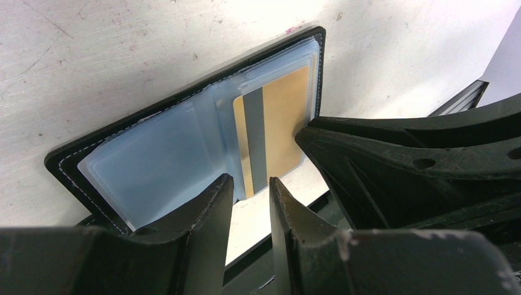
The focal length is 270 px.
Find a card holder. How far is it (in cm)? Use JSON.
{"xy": [134, 169], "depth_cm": 12.5}
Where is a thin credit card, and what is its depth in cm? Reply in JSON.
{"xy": [270, 109], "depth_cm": 15.5}
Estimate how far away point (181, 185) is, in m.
0.147
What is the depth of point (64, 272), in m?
0.030
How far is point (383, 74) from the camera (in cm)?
25.3
